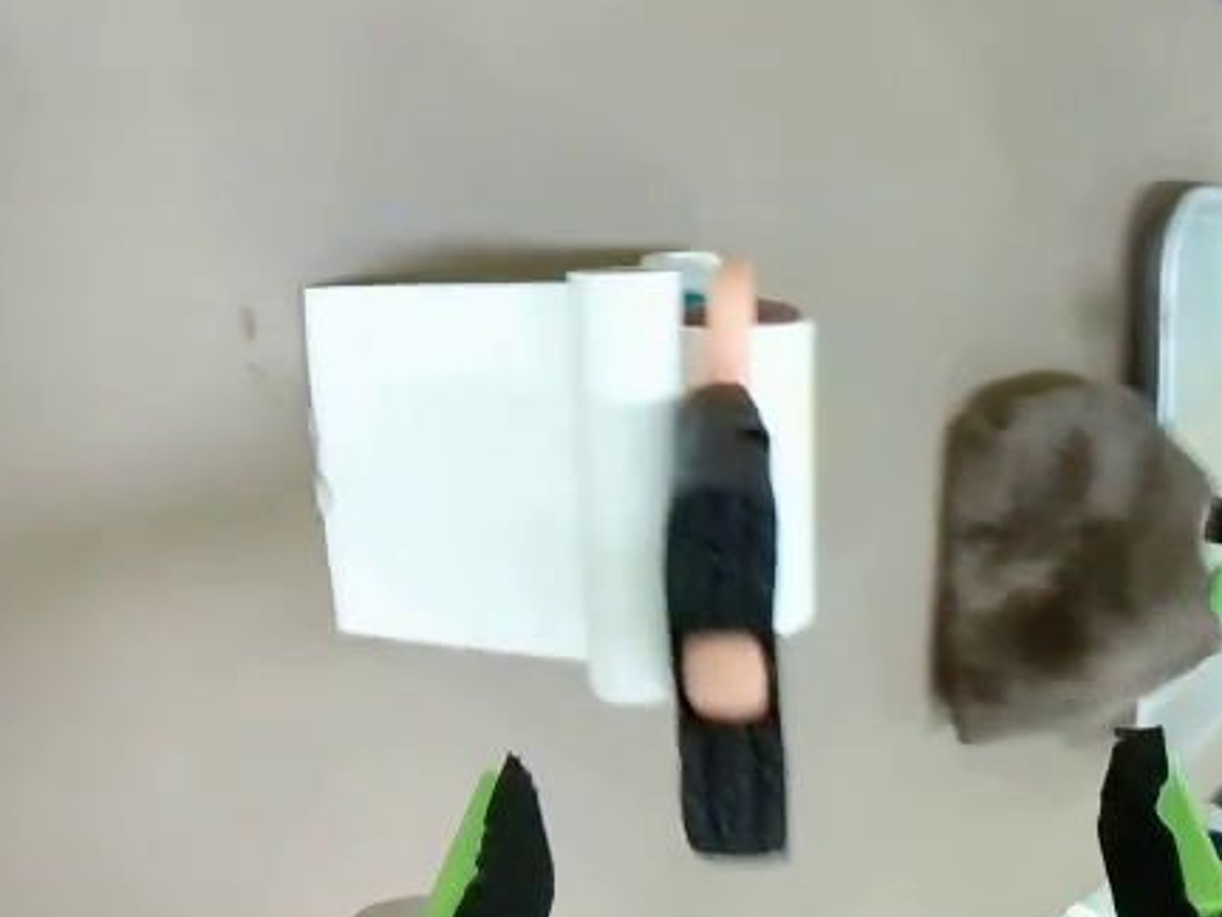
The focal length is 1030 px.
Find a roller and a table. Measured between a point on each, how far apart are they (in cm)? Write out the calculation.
Roller: at (719, 573), depth ≈ 18.3 cm
Table: at (255, 35), depth ≈ 24.7 cm
Gap across the image ≈ 18.8 cm
Depth gap = 24.7 - 18.3 = 6.4 cm
Straight-line distance = √(gap across the image² + depth gap²) = √(18.8² + 6.4²) = 19.9 cm
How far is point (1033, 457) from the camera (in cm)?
45.6
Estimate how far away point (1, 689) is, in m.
0.228
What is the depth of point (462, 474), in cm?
26.6
